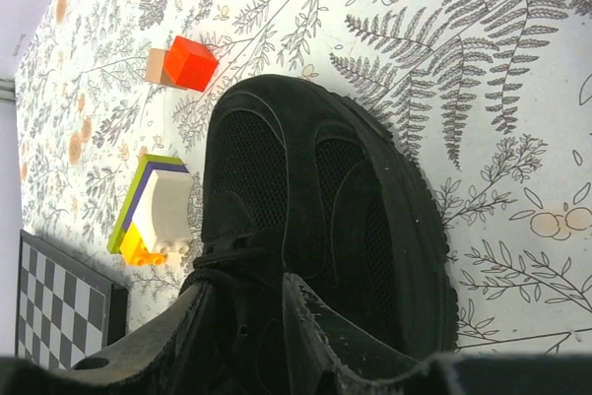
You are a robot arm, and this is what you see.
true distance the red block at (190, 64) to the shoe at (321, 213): 18.3 cm
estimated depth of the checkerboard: 45.5 cm
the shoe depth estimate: 16.5 cm
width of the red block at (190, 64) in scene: 3.4 cm
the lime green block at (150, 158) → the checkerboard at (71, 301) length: 22.4 cm
